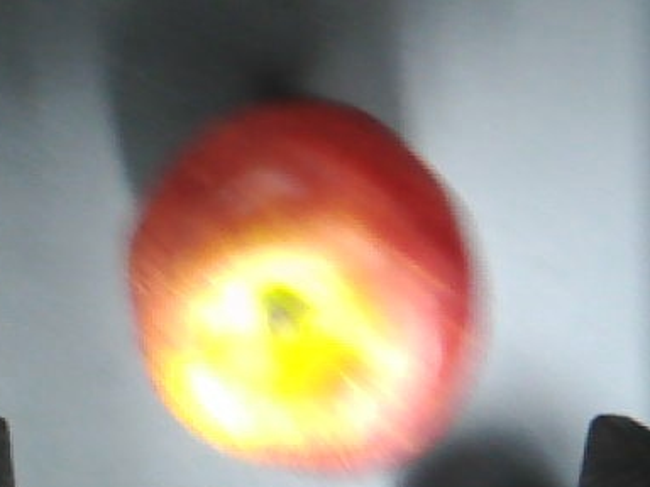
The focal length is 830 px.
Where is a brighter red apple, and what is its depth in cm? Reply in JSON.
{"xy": [302, 283], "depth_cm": 14.4}
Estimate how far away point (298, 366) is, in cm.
15.0
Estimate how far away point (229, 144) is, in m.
0.15
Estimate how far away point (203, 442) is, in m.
0.24
